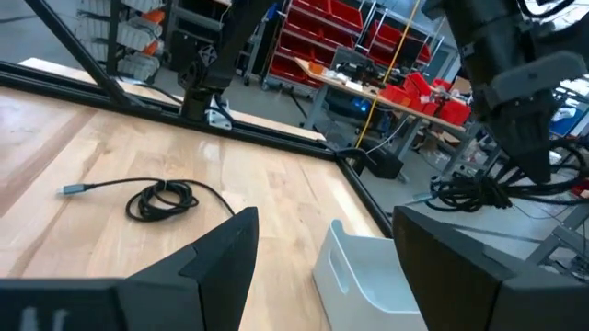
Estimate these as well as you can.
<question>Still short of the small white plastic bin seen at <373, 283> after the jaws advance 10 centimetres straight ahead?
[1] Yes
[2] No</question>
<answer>[1]</answer>
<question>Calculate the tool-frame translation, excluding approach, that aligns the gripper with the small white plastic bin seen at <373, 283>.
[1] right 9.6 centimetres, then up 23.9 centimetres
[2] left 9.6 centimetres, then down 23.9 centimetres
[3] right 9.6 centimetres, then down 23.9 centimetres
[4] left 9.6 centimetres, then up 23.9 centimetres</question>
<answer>[3]</answer>
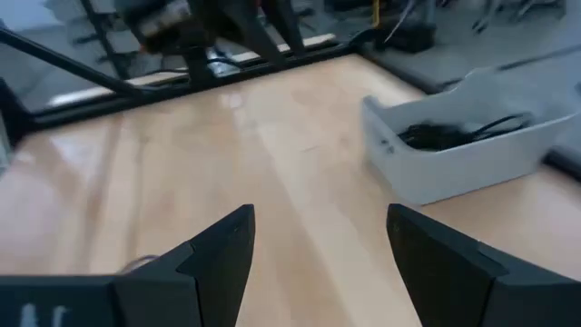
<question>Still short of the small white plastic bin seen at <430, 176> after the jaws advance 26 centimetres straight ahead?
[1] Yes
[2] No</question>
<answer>[2]</answer>
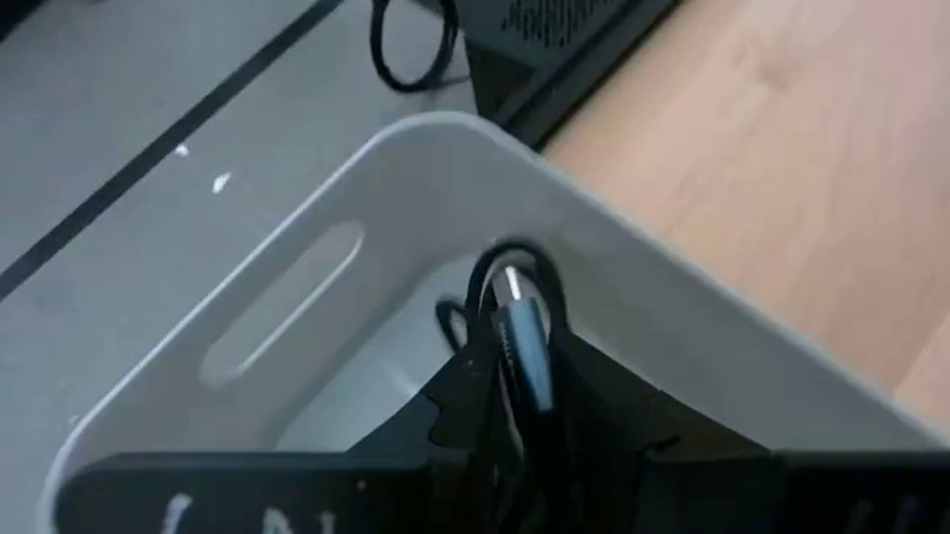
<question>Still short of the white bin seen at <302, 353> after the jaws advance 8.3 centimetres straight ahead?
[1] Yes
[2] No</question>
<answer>[2]</answer>
